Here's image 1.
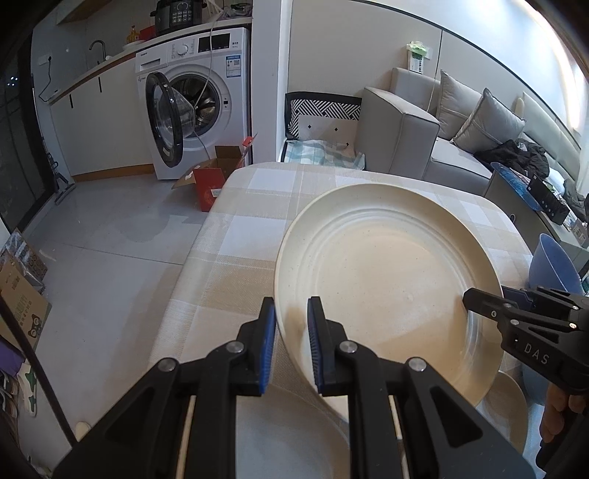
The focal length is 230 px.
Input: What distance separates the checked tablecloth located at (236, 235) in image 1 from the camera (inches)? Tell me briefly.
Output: About 11.6 inches.
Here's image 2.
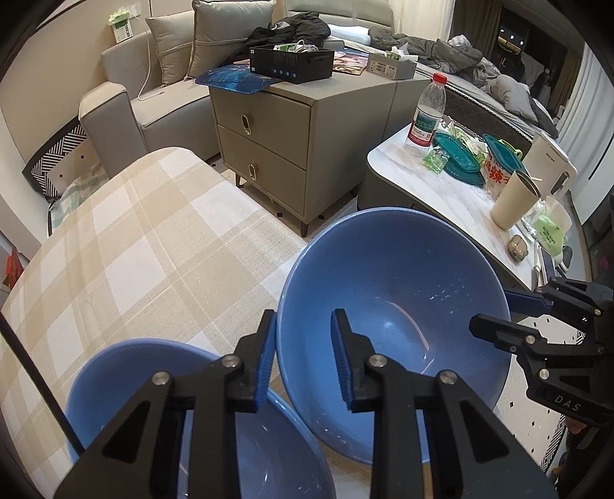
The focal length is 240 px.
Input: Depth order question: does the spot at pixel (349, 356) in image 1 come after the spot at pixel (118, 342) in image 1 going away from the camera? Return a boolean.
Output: False
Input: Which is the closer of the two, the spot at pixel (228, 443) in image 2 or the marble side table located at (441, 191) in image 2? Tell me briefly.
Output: Looks like the spot at pixel (228, 443) in image 2.
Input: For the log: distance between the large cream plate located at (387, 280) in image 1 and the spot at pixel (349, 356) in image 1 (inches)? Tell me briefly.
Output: Roughly 4.1 inches.
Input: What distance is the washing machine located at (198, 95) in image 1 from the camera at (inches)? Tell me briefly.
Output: Roughly 34.0 inches from the viewpoint.
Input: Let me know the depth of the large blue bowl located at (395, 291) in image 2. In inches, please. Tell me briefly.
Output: That's 7.3 inches.
